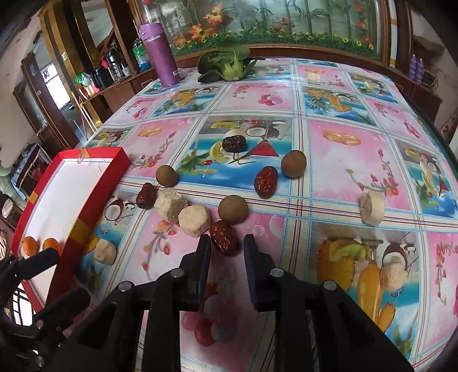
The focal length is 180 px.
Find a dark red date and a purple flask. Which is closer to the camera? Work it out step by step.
Dark red date: at (266, 178), depth ≈ 14.5 cm
Purple flask: at (171, 74), depth ≈ 40.9 cm
Depths: 14.5 < 40.9
Answer: dark red date
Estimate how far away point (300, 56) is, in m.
0.81
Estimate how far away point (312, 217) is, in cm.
13.2
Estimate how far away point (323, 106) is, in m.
0.23
